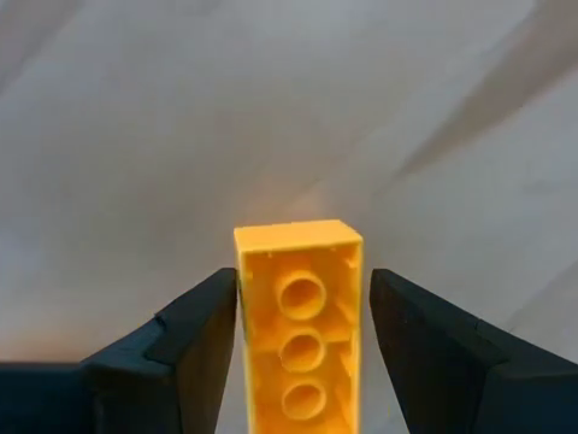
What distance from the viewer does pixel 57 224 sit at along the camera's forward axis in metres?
0.107

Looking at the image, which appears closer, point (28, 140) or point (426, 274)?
point (28, 140)

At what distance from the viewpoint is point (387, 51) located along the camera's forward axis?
112mm

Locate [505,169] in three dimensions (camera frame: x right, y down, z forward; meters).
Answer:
(0.070, -0.015, 0.128)

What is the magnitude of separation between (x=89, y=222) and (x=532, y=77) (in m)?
0.139

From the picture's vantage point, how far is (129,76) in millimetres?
101

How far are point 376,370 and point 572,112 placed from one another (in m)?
0.107

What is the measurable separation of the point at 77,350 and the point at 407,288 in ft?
0.327

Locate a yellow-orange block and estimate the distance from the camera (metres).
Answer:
(298, 328), 0.101 metres

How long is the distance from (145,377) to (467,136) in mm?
114

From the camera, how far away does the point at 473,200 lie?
0.424 feet

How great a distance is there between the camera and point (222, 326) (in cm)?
8.4

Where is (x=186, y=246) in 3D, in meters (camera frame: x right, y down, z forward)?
(-0.031, 0.009, 0.115)

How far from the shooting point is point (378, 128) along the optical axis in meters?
0.117

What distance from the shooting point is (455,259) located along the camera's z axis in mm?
134

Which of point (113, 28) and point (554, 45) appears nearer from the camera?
point (113, 28)

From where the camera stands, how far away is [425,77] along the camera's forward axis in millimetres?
116

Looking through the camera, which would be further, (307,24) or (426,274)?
(426,274)
